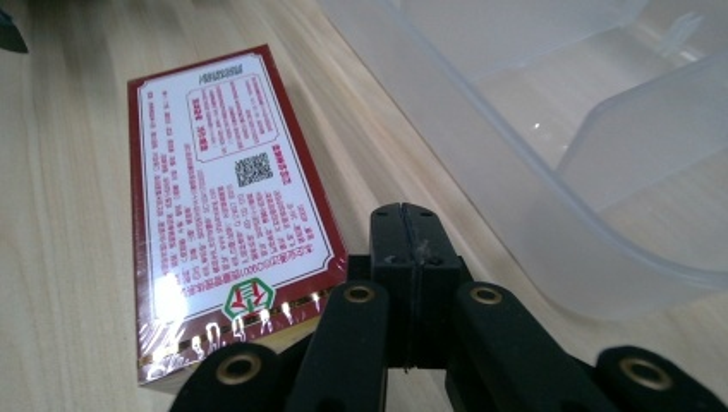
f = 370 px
Measured point to point, the point at <442, 354> and the white printed label at <227, 206> are 76 mm apart.
Depth-wise, of the point at <26, 143> and the white printed label at <227, 206>, the nearer is the white printed label at <227, 206>.
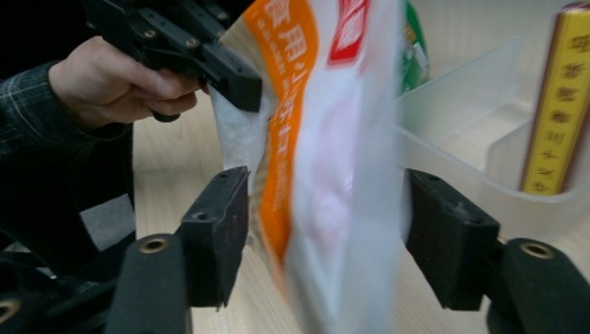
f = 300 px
Measured point to point, the point at <540, 221> and the point at <80, 81> are 305 mm apart.
Depth-wise, of the point at <45, 99> and the point at <98, 263>, the nearer is the point at <45, 99>.
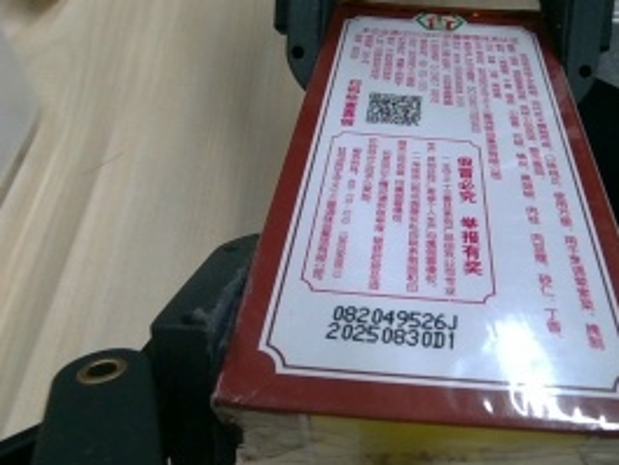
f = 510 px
Measured point to point, the box at <437, 216> and the point at <608, 129> are 261 mm apart.
Depth-wise, of the point at <5, 365> and the box at <437, 216>, the nearer is the box at <437, 216>.
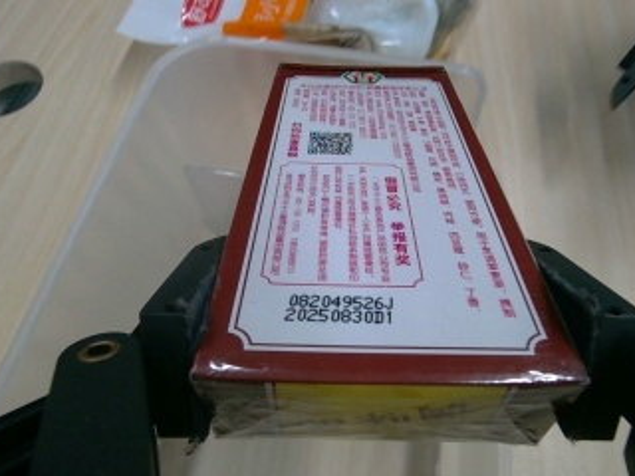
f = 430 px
Measured point to point, the point at <554, 20> and the red box at <376, 213> are 310 mm apart.
Depth-wise, of the point at <354, 361> and the red box at <376, 213>, the nearer is the point at <354, 361>.
